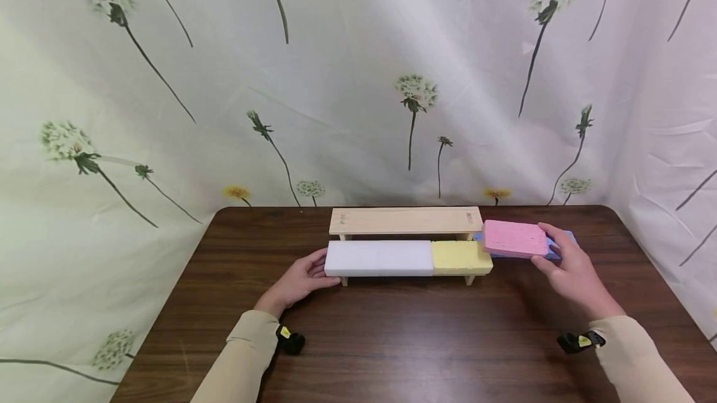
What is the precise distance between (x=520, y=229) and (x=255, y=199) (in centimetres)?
60.5

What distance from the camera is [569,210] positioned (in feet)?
2.392

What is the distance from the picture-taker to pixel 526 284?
586mm

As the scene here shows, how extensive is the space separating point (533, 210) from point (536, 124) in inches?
12.69

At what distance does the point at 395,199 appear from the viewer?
0.753 m

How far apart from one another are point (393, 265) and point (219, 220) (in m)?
0.469

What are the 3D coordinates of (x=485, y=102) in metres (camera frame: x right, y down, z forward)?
(0.212, -0.185, 0.493)

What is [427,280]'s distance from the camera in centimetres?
60.4

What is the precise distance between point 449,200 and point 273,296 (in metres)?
0.458

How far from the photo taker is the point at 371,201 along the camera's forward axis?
76.0 cm

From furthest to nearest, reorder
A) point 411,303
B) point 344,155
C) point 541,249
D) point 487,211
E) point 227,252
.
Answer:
point 487,211
point 227,252
point 344,155
point 411,303
point 541,249

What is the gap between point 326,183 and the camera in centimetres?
71.1

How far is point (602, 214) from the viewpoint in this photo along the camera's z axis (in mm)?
701

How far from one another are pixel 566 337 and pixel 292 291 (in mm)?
453

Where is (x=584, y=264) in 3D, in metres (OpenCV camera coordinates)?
(0.352, 0.110, 0.445)

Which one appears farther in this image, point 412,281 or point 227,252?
point 227,252

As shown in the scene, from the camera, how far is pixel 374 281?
2.014ft

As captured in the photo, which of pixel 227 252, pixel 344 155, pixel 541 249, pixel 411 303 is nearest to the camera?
pixel 541 249

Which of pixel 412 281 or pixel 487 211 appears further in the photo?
pixel 487 211

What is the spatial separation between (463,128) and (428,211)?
18.7 cm

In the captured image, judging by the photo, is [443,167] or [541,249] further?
[443,167]

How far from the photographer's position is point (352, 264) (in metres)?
0.560

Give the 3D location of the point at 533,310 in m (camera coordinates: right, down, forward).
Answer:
(0.328, 0.229, 0.545)
